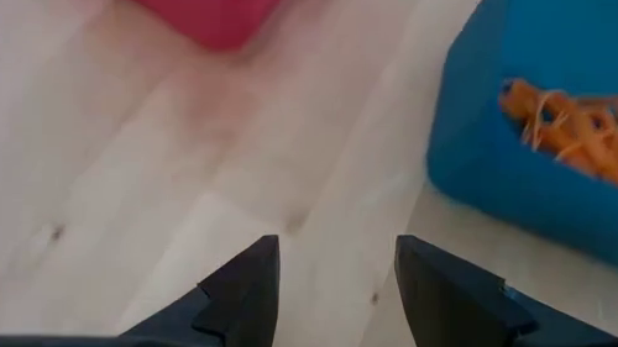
Query: Find the depth of pixel 574,12.
1) 0.113 m 2) 0.028 m 3) 0.229 m 4) 0.056 m
Result: 3)
Query: Find the depth of pixel 293,346.
1) 0.166 m 2) 0.799 m 3) 1.753 m 4) 0.364 m
Result: 1)
Query: Find the depth of pixel 354,336.
1) 0.783 m 2) 1.661 m 3) 0.174 m 4) 0.369 m
Result: 3)
